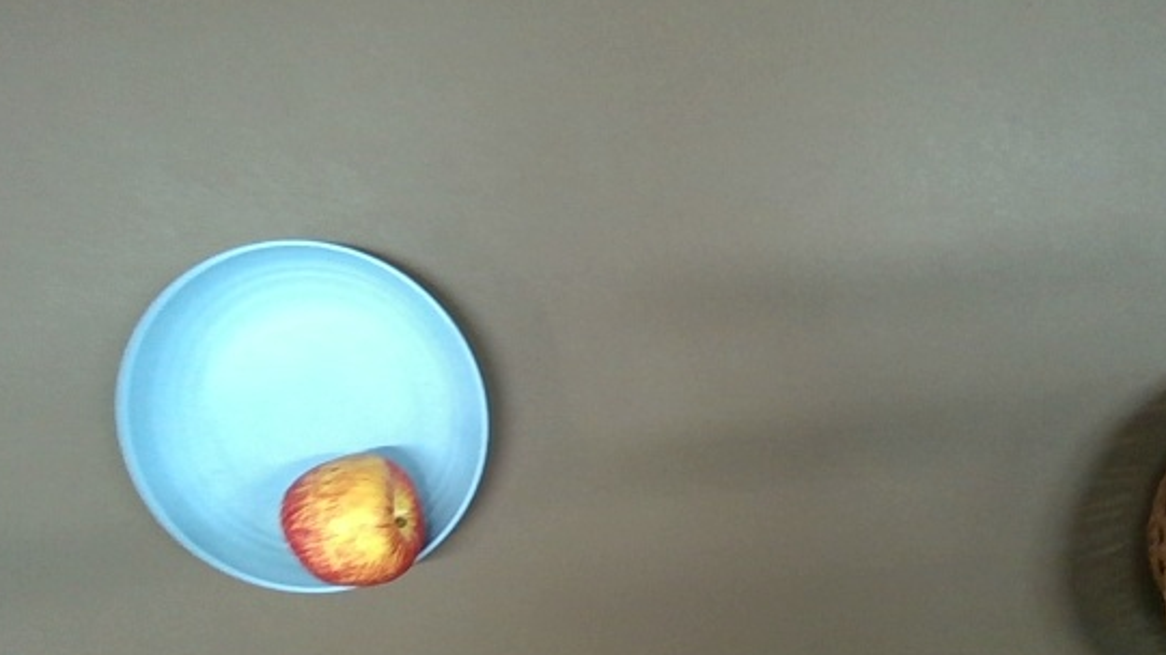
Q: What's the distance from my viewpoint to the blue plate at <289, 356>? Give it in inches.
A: approximately 18.6in
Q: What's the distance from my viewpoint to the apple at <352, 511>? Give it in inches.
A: approximately 17.3in
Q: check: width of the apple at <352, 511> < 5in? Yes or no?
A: yes
